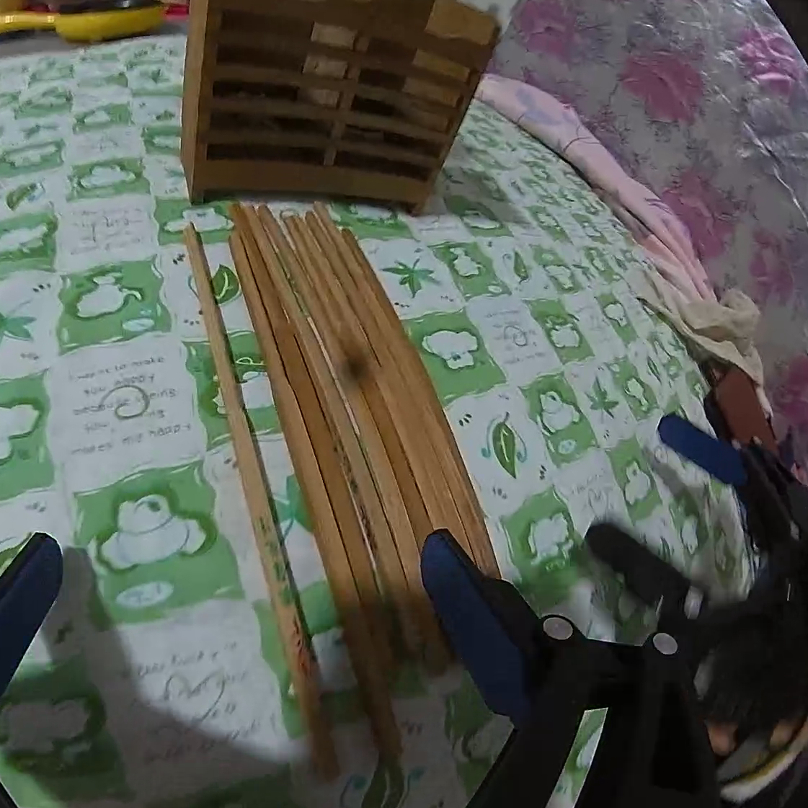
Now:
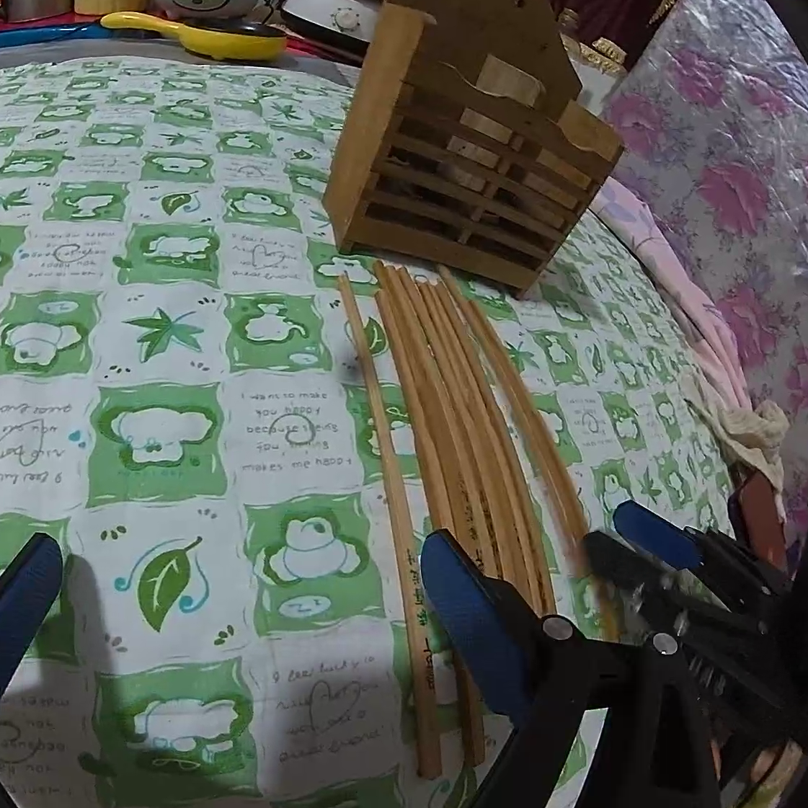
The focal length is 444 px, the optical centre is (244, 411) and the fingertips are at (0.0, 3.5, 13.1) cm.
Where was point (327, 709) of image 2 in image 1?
[188, 704]
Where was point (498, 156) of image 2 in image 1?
[346, 63]
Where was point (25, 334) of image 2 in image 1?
out of view
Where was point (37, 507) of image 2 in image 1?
out of view
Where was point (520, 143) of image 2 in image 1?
[367, 43]
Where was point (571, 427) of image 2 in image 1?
[489, 344]
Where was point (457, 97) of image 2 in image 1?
[276, 11]
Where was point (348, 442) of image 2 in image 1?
[188, 405]
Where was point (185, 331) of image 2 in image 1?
[17, 323]
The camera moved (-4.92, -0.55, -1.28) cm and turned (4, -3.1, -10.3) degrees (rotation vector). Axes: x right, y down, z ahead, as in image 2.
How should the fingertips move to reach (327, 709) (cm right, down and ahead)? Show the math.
Match in image 1: (188, 704)
Lens distortion: too large to triangulate
Estimated depth ≈ 10.8 cm
Right of the camera ≈ 2.4 cm
Down from the camera ≈ 8.8 cm
Offset = (right, down, depth) - fingertips = (2.4, 8.8, 10.8) - (0.0, 3.5, 13.1) = (2.4, 5.3, -2.3) cm
Between the fingers? no
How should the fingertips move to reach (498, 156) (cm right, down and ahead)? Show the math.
Match in image 1: (346, 63)
Lens distortion: too large to triangulate
Estimated depth ≈ 17.1 cm
Right of the camera ≈ 12.9 cm
Down from the camera ≈ -13.0 cm
Offset = (right, down, depth) - fingertips = (12.9, -13.0, 17.1) - (0.0, 3.5, 13.1) = (12.9, -16.5, 4.0) cm
Between the fingers? no
